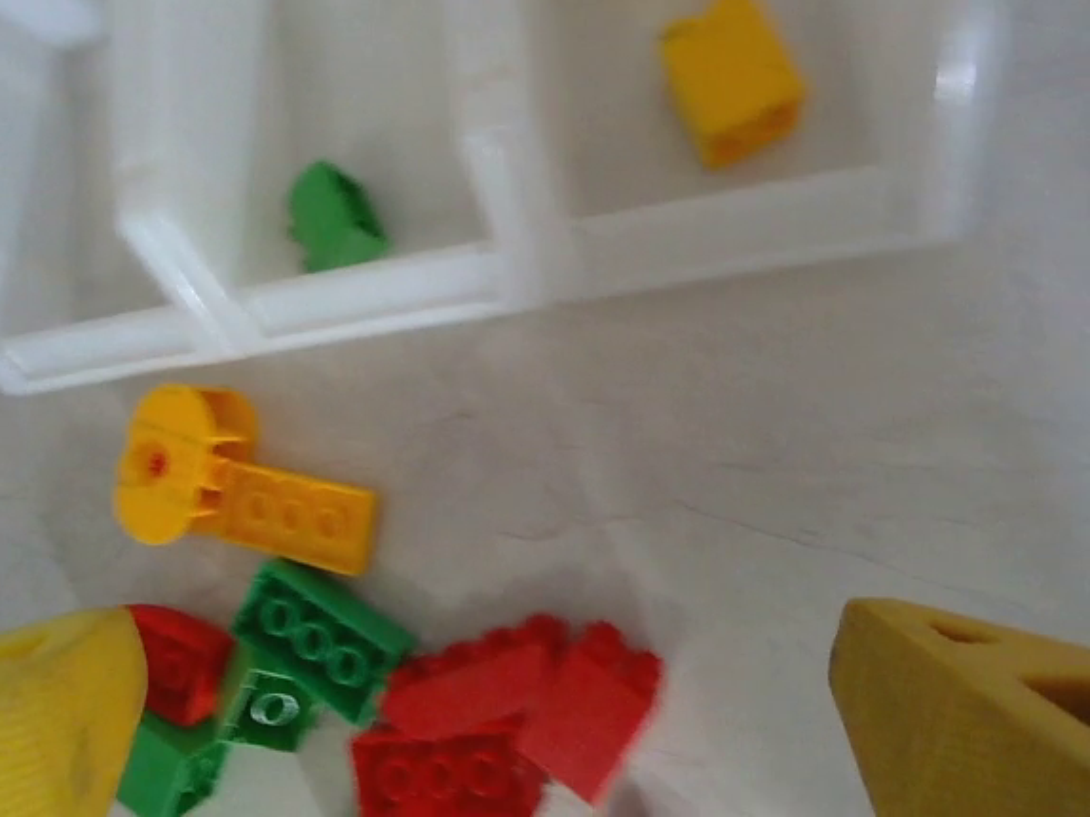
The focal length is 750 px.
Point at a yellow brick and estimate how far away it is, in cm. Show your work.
Pixel: (733, 75)
Edge pixels: (700, 15), (765, 144)
Size in pixels = sqrt((765 - 700)^2 + (144 - 15)^2) = 144 px
True size: about 4.6 cm
Depth = focal length * true size / size in pixels = 750 * 4.6 / 144 = 24.0 cm
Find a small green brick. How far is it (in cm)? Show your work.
Pixel: (327, 641)
Edge pixels: (293, 680), (351, 595)
Size in pixels = sqrt((351 - 293)^2 + (680 - 595)^2) = 103 px
True size: about 3.6 cm
Depth = focal length * true size / size in pixels = 750 * 3.6 / 103 = 26.2 cm
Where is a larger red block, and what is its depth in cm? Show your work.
Pixel: (582, 732)
Edge pixels: (553, 777), (632, 650)
Size in pixels = sqrt((632 - 553)^2 + (777 - 650)^2) = 150 px
True size: about 4.6 cm
Depth = focal length * true size / size in pixels = 750 * 4.6 / 150 = 23.0 cm
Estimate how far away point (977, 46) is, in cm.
17.8
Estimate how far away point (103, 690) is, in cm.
8.5
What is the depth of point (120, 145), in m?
0.249
